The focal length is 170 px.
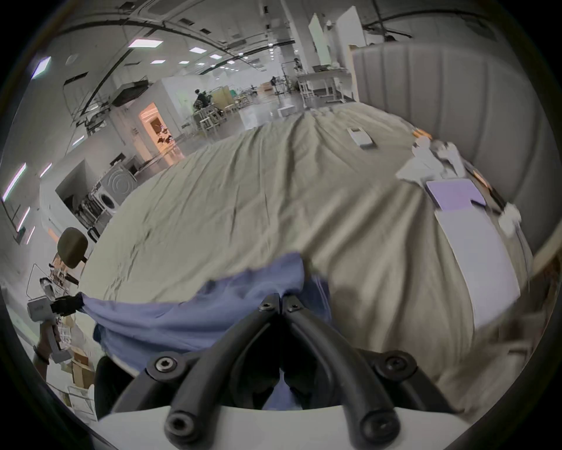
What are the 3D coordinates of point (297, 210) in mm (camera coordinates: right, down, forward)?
(31, -27, 312)

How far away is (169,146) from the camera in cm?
552.9

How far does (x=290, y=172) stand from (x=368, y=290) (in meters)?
0.320

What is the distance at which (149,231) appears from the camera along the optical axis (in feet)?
1.476

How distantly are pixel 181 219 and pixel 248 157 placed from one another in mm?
309

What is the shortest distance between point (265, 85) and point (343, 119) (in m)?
7.140

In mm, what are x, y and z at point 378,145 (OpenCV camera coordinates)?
(277, -226, 388)

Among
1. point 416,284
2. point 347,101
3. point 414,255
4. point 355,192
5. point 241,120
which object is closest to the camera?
point 416,284

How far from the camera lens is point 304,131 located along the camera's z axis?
0.577 metres

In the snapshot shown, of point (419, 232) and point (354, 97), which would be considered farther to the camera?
point (354, 97)

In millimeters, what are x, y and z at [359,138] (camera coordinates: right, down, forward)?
(233, -259, 420)

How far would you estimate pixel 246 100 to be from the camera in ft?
18.435

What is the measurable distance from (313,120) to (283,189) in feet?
1.661

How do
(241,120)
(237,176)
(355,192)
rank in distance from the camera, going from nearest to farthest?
1. (355,192)
2. (237,176)
3. (241,120)

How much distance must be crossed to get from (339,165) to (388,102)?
1.729 feet

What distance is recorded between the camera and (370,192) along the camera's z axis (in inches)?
11.34

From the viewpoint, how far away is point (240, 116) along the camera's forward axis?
436.4 cm

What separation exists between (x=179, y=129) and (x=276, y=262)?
7.782m

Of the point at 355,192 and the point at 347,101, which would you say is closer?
the point at 355,192

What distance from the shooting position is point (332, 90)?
10.046 ft

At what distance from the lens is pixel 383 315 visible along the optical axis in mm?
155

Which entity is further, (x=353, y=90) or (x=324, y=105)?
(x=324, y=105)

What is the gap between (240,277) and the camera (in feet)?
0.788
